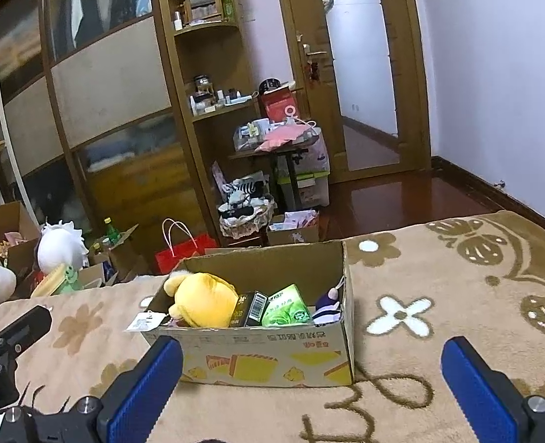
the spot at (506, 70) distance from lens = 3 ft.
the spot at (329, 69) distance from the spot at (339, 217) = 3 ft.
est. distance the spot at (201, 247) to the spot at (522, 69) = 5 ft.
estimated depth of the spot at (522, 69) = 3 ft.
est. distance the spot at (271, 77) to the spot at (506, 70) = 4 ft.
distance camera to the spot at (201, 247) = 4 ft.
